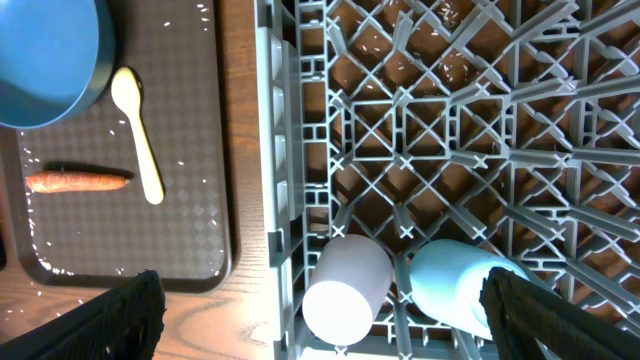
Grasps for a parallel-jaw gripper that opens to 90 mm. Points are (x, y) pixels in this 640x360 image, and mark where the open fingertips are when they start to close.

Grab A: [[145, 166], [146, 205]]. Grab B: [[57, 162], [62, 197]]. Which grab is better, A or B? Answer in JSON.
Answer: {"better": "B", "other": "misses"}

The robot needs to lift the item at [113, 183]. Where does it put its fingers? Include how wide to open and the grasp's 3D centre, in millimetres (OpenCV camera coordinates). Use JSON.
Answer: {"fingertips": [[79, 162], [83, 197]], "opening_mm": 43, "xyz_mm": [-288, 2, 394]}

